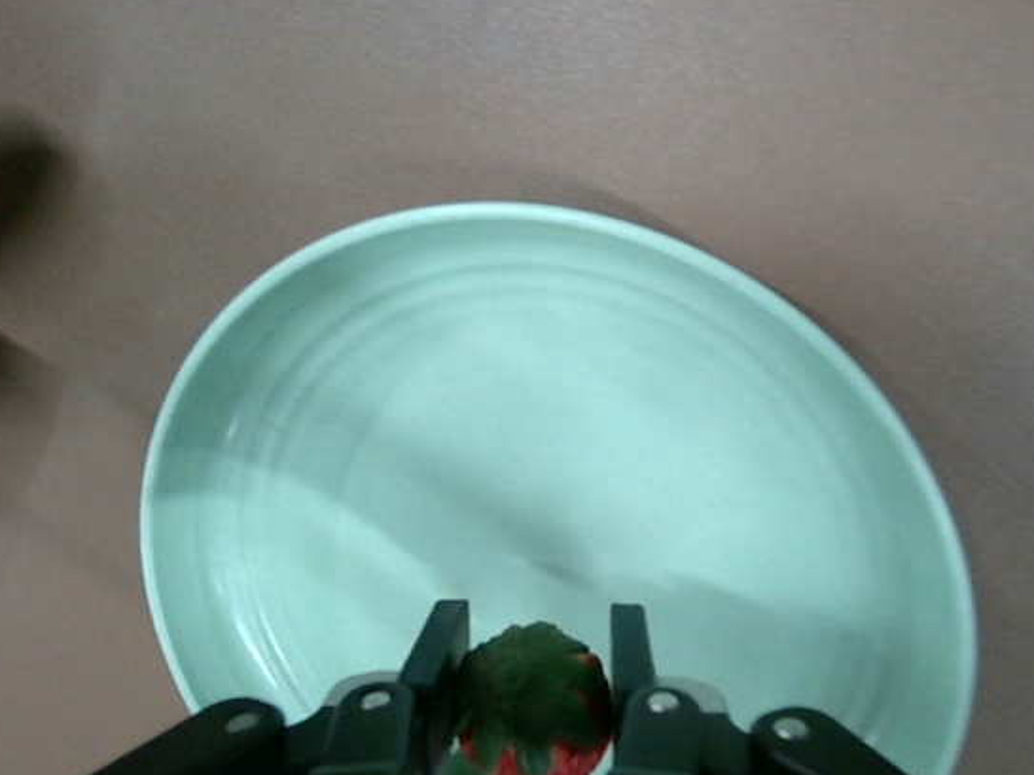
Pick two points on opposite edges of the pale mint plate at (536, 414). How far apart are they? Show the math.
Physical size ≈ 17.7 cm
Edge pixels: (154, 436), (949, 518)
Apparent size = √((949 − 154)² + (518 − 436)²) = 799 px
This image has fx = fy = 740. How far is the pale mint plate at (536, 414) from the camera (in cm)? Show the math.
Distance from the camera = focal length × physical size / apparent size = 740 × 17.7 / 799 = 16.4 cm
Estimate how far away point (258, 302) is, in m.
0.162
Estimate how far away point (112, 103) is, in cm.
18.3
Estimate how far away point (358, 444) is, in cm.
18.6
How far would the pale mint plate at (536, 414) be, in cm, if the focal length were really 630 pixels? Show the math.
Distance from the camera = focal length × physical size / apparent size = 630 × 17.7 / 799 = 14.0 cm
